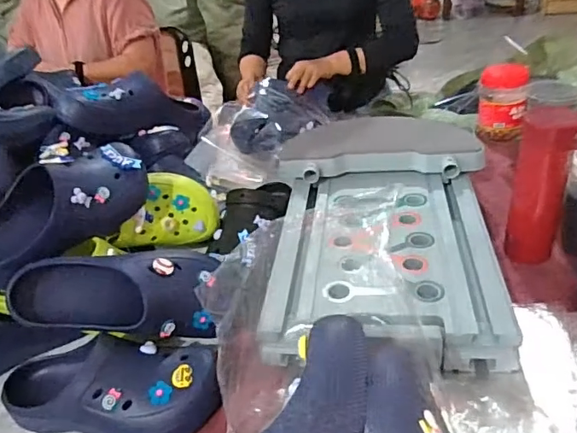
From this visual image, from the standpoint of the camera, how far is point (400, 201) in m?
0.81

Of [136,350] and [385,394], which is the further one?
[136,350]

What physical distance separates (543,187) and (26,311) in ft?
2.22

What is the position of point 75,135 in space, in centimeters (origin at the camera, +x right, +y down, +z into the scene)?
(-39.3, -15.0, 93.5)

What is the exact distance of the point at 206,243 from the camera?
0.82 metres

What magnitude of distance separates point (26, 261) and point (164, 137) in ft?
1.46

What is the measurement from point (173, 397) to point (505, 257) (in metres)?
0.52

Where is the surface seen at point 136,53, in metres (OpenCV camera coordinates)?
(-0.477, -0.514, 1.597)

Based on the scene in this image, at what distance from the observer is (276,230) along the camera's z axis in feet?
2.55

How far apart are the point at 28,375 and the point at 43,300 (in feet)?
0.35

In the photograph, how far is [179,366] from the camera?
1.890 feet

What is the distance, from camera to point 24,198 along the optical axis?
0.69 meters

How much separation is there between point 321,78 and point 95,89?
0.55 metres

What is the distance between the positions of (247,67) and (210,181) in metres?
0.58

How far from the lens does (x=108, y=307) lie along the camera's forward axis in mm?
588

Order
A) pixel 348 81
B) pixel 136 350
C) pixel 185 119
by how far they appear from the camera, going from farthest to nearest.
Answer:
1. pixel 348 81
2. pixel 185 119
3. pixel 136 350

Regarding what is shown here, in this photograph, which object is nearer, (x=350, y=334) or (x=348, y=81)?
(x=350, y=334)

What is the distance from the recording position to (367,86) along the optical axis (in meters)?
1.46

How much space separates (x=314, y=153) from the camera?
1061mm

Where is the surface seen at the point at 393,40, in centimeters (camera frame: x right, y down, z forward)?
(29.4, -49.0, 140.5)

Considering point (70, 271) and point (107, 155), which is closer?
point (70, 271)

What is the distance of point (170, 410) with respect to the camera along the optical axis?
22.12 inches

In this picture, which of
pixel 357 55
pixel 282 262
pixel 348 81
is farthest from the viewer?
pixel 348 81
